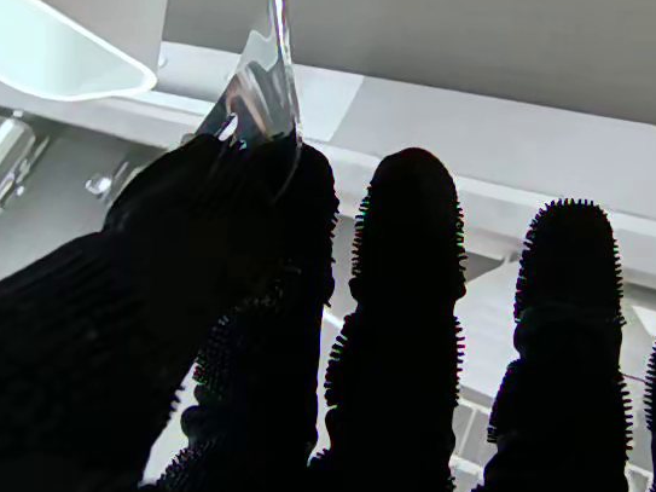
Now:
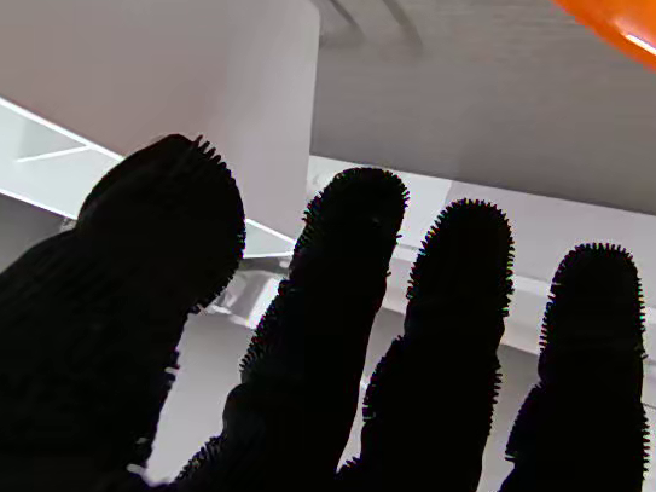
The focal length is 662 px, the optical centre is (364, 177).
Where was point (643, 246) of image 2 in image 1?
[542, 137]
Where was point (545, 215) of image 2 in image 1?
[451, 109]
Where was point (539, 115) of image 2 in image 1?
out of view
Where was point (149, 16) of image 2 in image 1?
out of view
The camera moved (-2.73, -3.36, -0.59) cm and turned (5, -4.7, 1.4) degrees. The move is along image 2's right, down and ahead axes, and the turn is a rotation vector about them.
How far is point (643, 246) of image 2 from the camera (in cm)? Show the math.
In image 1: (542, 137)
Lens distortion: small
With the camera's turn undone = (542, 137) rotated by (-5, 4.7, -1.4) degrees = (601, 189)
Disparity in y = 189 - 246 = -57 px
Pixels from centre = 189 - 177 = 12 px
Depth = (focal length × move down - pixels from centre × move ahead) / disparity = (662 × (-3.36) - 12 × (-0.59)) / (-57) = (-2224.32 - (-7.08)) / (-57) = -2217.24 / (-57) = 38.9 cm
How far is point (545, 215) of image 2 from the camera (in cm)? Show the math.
In image 1: (451, 109)
Lens distortion: small
With the camera's turn undone = (451, 109) rotated by (-5, 4.7, -1.4) degrees = (505, 164)
Disparity in y = 164 - 215 = -51 px
Pixels from centre = 164 - 177 = -13 px
Depth = (focal length × move down - pixels from centre × move ahead) / disparity = (662 × (-3.36) - (-13) × (-0.59)) / (-51) = (-2224.32 - 7.67) / (-51) = -2231.99 / (-51) = 43.8 cm
